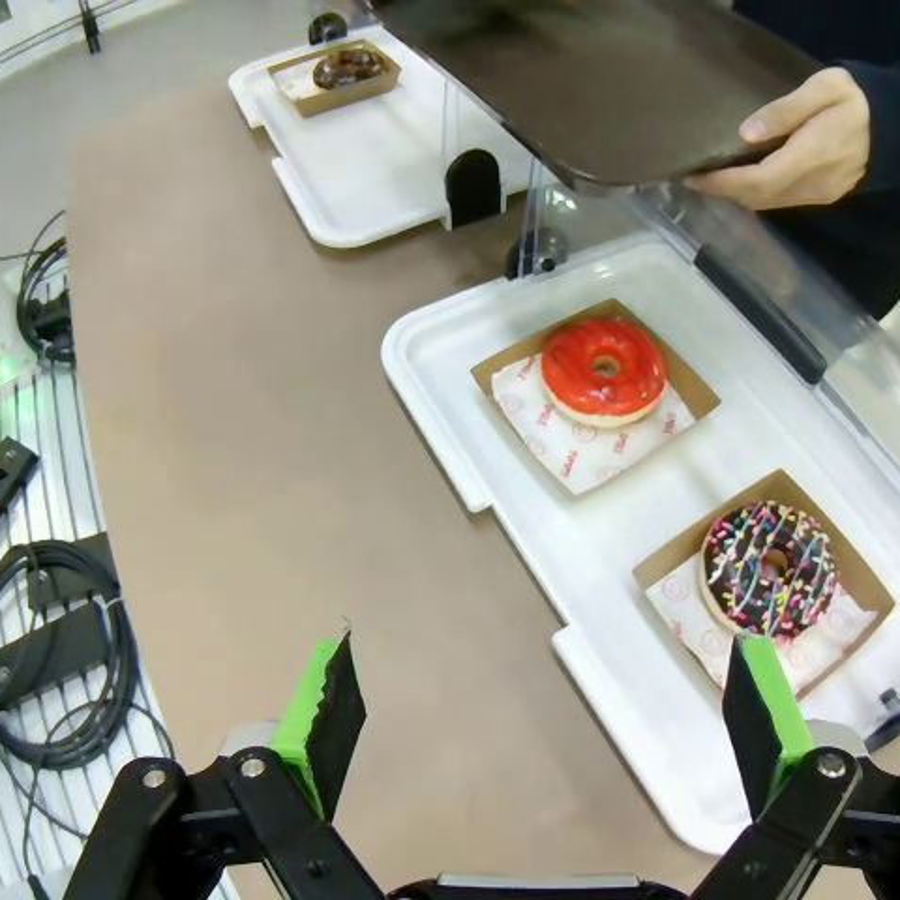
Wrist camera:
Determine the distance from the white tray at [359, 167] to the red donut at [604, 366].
37.7 cm
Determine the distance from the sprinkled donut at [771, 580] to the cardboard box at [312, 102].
71.3 cm
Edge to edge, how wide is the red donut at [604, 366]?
9.2 cm
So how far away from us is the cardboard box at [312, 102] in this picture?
69.9 cm
